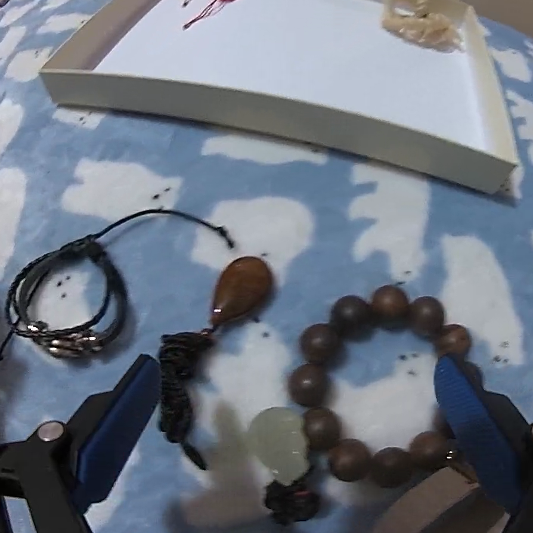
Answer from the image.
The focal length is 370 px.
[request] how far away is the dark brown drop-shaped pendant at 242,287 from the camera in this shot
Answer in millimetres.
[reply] Approximately 167 mm.
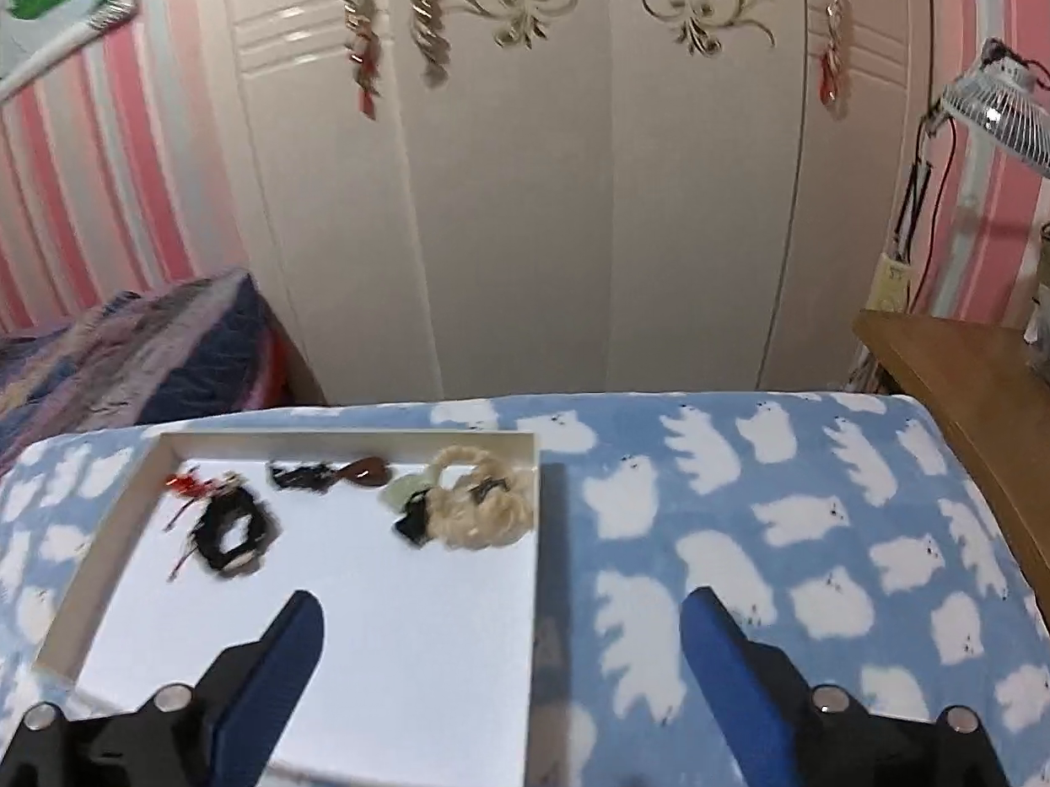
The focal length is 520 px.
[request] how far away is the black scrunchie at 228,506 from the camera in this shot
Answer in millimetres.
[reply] Approximately 350 mm.
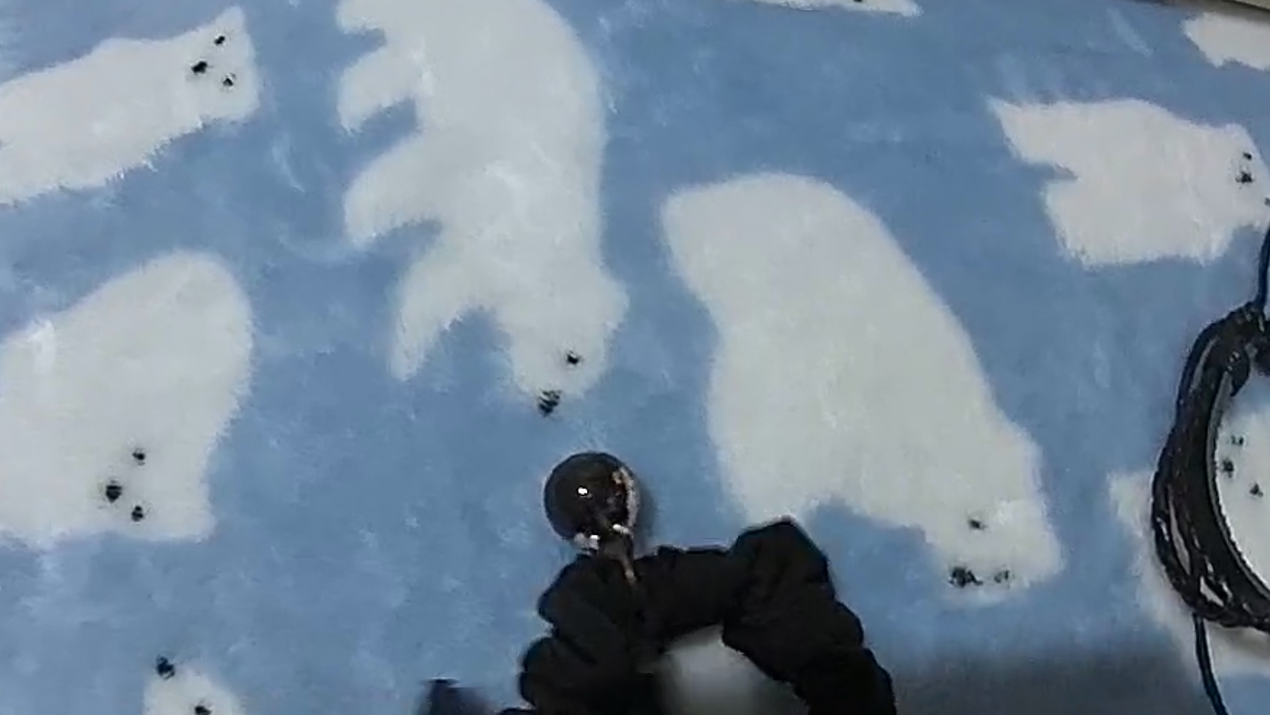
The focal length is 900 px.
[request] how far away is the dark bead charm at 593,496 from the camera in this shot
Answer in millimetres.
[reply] Approximately 127 mm.
